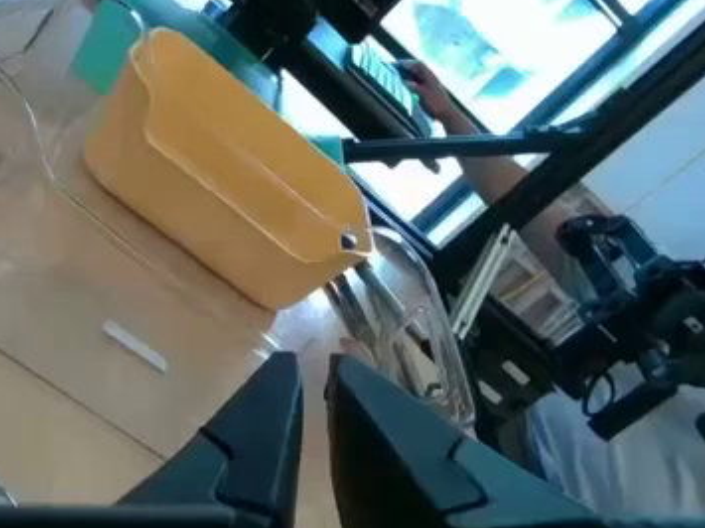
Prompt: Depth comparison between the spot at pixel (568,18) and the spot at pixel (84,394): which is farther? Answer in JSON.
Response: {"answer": "spot at pixel (568,18)"}

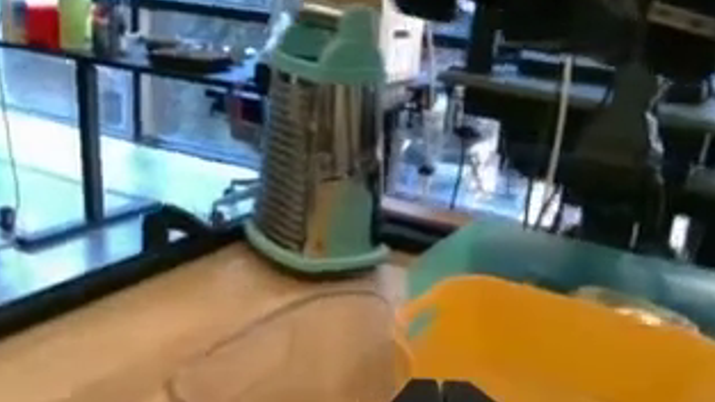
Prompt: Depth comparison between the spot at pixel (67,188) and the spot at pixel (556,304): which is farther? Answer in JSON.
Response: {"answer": "spot at pixel (67,188)"}

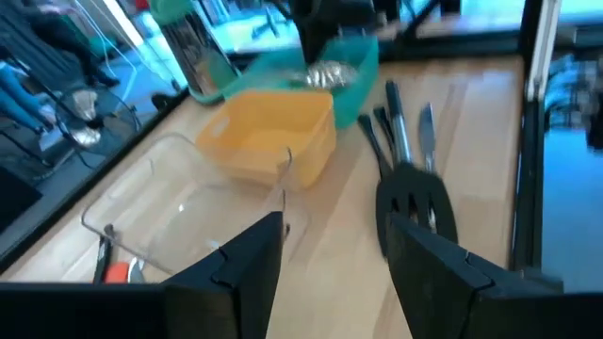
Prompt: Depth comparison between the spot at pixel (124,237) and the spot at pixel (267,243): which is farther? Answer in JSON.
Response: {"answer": "spot at pixel (124,237)"}

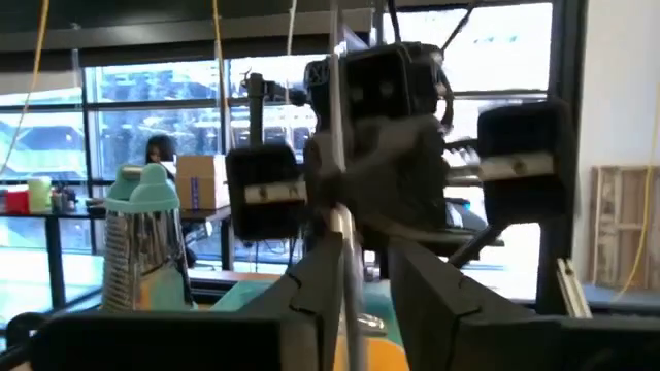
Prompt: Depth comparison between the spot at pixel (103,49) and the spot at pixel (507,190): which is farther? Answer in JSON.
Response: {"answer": "spot at pixel (103,49)"}

